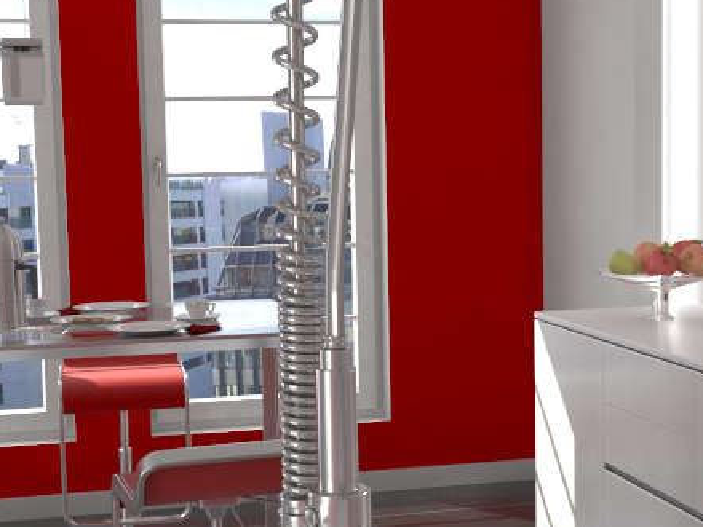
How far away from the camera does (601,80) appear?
5388 mm

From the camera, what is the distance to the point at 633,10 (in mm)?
5083

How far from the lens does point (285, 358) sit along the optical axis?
102cm

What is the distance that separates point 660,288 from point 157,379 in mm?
1617

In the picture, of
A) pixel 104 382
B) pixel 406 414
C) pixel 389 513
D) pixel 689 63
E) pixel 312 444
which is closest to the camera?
pixel 312 444

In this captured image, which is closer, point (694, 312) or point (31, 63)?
point (31, 63)

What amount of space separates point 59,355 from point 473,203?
2881 millimetres

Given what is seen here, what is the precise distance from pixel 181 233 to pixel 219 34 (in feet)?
2.72

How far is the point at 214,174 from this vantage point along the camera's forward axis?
586cm

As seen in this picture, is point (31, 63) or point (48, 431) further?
point (48, 431)

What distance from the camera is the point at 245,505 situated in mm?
5798

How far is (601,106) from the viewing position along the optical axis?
5395 millimetres

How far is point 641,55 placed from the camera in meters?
5.09

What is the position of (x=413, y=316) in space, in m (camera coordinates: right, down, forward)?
(0.26, 0.23, 5.96)

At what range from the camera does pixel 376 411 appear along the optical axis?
609cm

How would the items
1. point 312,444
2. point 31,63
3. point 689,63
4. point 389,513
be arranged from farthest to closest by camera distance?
1. point 389,513
2. point 689,63
3. point 31,63
4. point 312,444

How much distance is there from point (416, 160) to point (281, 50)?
4.92m

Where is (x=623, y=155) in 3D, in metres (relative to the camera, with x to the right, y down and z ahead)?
(1.00, -0.40, 5.21)

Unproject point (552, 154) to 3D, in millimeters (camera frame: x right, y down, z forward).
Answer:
(841, -458, 5927)

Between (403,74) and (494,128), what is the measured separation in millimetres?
455

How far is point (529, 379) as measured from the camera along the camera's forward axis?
6.10m

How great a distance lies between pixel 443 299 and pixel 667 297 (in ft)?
5.24
